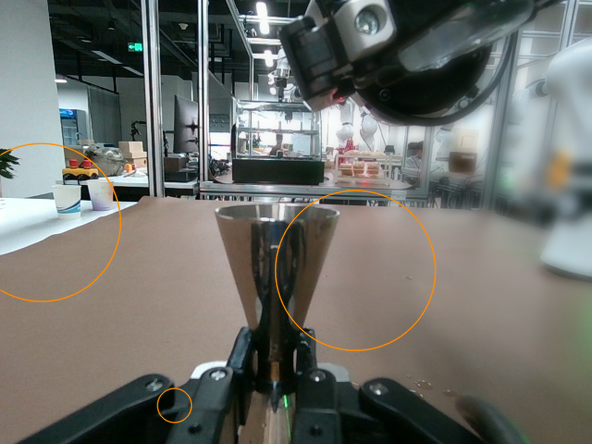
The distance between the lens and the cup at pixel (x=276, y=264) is 5 inches.
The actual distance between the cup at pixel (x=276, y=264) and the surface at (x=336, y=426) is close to 2 inches.
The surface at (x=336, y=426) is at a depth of 3 inches.
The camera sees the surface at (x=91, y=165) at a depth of 74 inches.
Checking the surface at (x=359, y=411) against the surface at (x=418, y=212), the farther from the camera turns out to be the surface at (x=418, y=212).
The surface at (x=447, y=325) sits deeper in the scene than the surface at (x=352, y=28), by 9 inches.
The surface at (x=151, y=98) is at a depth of 45 inches.
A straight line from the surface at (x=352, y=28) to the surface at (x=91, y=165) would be 80 inches long.
